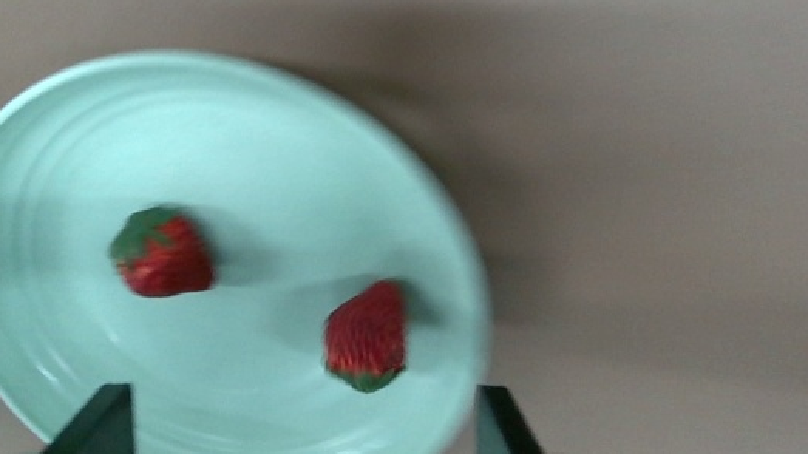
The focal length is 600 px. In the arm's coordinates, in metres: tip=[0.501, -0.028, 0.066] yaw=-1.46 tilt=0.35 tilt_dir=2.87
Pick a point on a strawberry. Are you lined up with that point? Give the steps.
Strawberry: pixel (365, 328)
Going straight down, the gripper lands at: (339, 274)
Offset right in the image ≈ 0.011 m
Offset up in the image ≈ -0.006 m
Image right, in the arm's axes = (cos(yaw), sin(yaw)) = (cos(-1.46), sin(-1.46)) = (0.111, -0.994)
Image up, in the arm's axes = (-sin(yaw), cos(yaw)) = (0.994, 0.111)
Move = offset right × image right + offset up × image up = 0.011 × (0.111, -0.994) + (-0.006) × (0.994, 0.111) = (-0.005, -0.012) m
New position = tip + move = (0.501, -0.028) + (-0.005, -0.012) = (0.496, -0.040) m
Distance to move = √((-0.005)² + (-0.012)²) = 0.013 m
Lined up (within 0.02 m)? 0.013 < 0.02, so yes
